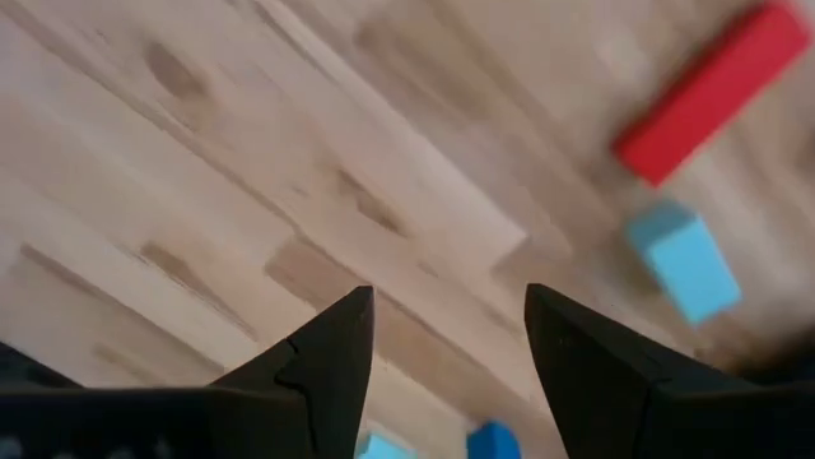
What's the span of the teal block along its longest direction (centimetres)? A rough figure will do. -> 7 cm.
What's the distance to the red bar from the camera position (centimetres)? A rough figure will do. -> 19 cm.
